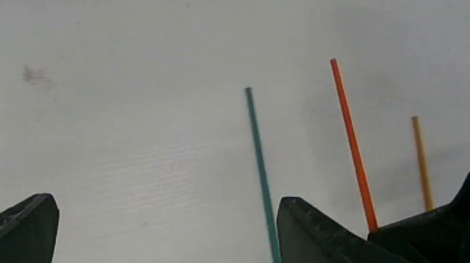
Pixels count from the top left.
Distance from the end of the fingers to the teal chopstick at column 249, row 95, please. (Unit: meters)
Around 0.288m.
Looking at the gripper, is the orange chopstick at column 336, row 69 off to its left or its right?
Right.
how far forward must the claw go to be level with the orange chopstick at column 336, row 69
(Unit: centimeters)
Around 26.8cm.
